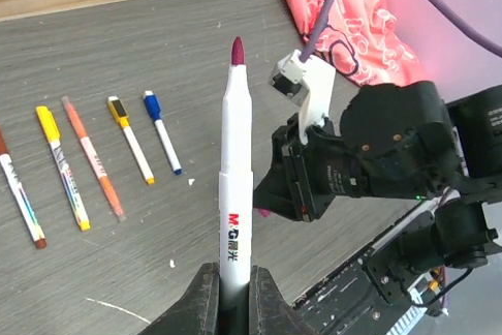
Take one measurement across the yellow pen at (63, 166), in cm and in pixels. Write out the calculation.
Physical size ≈ 14.2 cm
Edges: (41, 106), (87, 229)
Apparent size = √((87 − 41)² + (229 − 106)²) = 131 px
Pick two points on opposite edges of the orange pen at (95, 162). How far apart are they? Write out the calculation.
Physical size ≈ 15.4 cm
Edges: (63, 97), (123, 220)
Apparent size = √((123 − 63)² + (220 − 97)²) = 137 px
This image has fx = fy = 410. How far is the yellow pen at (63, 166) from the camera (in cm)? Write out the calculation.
Distance from the camera = focal length × physical size / apparent size = 410 × 14.2 / 131 = 44.4 cm
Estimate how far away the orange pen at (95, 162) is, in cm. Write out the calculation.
Distance from the camera = focal length × physical size / apparent size = 410 × 15.4 / 137 = 46.1 cm
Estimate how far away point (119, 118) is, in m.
0.464
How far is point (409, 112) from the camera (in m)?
0.274
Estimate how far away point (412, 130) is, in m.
0.274
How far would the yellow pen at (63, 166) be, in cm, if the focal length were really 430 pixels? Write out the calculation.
Distance from the camera = focal length × physical size / apparent size = 430 × 14.2 / 131 = 46.6 cm
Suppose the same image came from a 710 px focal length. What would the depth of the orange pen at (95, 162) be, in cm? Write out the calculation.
Distance from the camera = focal length × physical size / apparent size = 710 × 15.4 / 137 = 79.8 cm
